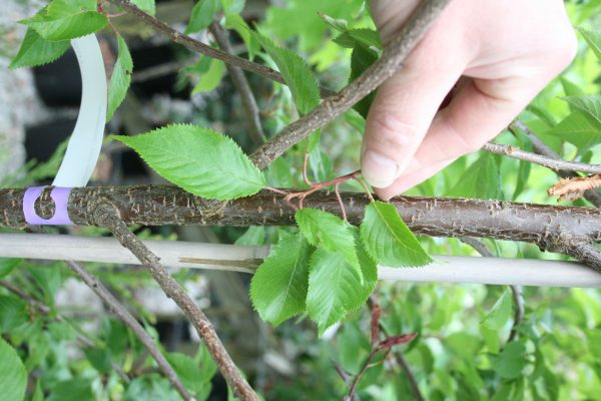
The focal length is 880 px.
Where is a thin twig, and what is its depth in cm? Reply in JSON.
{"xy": [131, 325], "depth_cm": 45.6}
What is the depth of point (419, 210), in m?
0.385
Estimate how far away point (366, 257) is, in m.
0.370
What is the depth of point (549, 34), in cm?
31.7
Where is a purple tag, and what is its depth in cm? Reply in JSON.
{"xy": [58, 203], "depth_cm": 39.4}
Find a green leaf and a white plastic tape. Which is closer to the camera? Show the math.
Green leaf: at (198, 160), depth ≈ 34.8 cm
White plastic tape: at (86, 116), depth ≈ 41.5 cm
Depths: 34.8 < 41.5
Closer to the camera: green leaf
